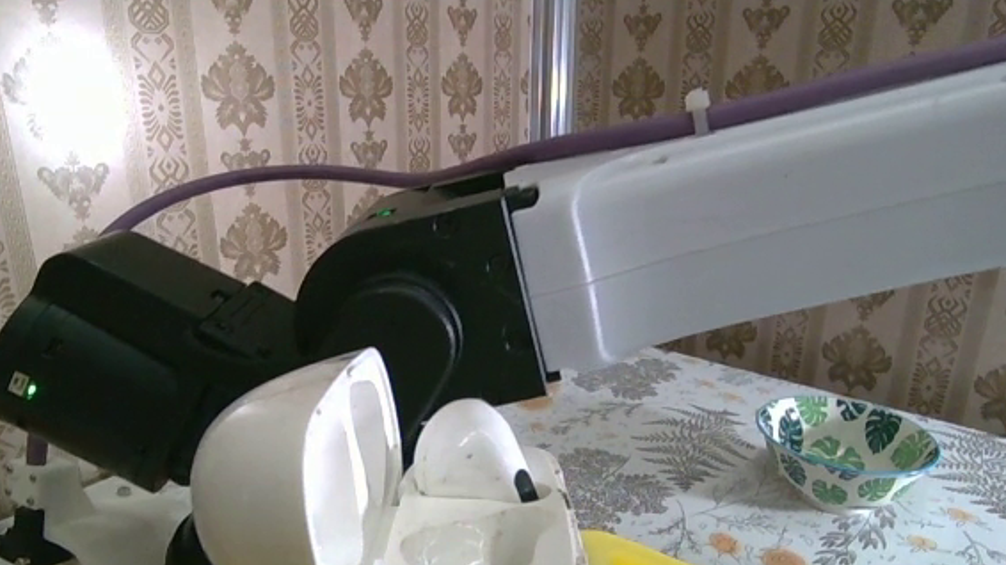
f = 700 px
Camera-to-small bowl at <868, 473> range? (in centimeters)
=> 46 centimetres
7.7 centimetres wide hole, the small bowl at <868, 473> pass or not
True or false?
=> false
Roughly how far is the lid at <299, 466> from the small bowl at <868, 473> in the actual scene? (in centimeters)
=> 49 centimetres
